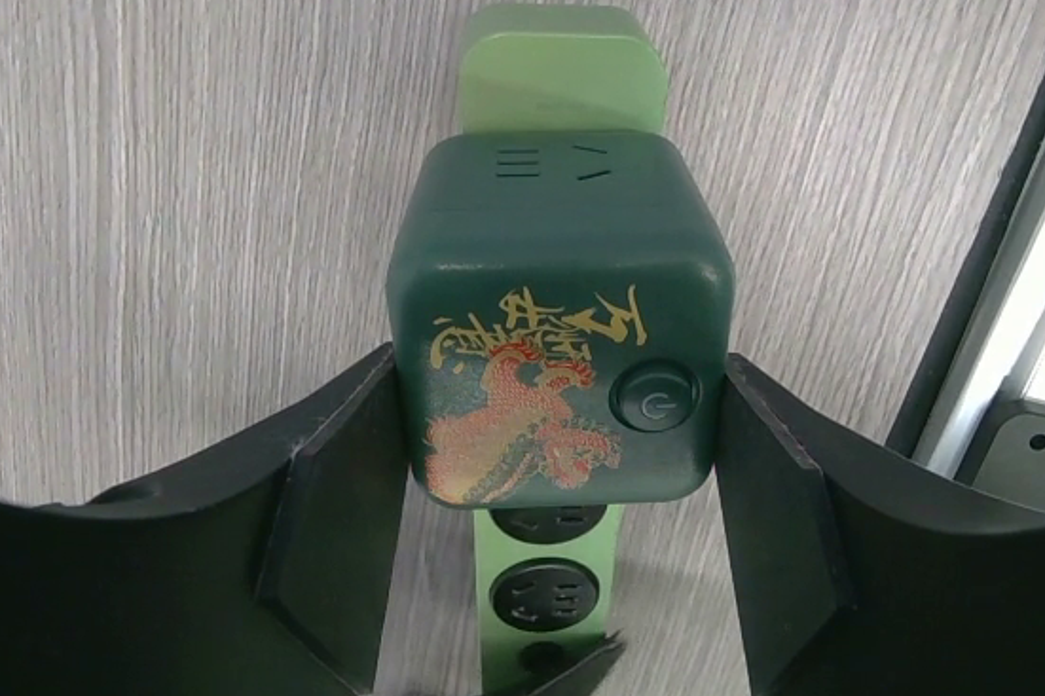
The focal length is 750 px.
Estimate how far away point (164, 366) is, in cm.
28.4
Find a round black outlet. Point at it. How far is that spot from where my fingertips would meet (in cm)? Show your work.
Where the fingertips would meet: pixel (565, 366), depth ≈ 14.9 cm
Round black outlet: pixel (545, 594), depth ≈ 24.2 cm
Forward = object depth - fingertip depth = 24.2 - 14.9 = 9.3 cm
Right of the fingertips ≈ -0.8 cm
Down from the fingertips ≈ 8.6 cm
Total distance = √(forward² + right² + down²) = √(9.3² + (-0.8)² + 8.6²) = 12.7 cm
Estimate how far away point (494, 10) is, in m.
0.179
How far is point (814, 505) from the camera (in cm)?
7.7
